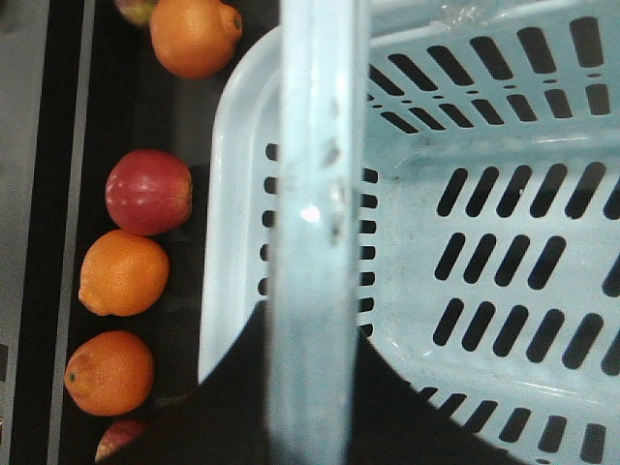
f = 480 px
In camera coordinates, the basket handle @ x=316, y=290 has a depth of 7.5 cm.
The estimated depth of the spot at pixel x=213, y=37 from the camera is 48.1 cm.
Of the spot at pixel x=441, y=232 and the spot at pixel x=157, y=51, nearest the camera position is the spot at pixel x=441, y=232.
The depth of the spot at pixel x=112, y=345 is 52.1 cm.
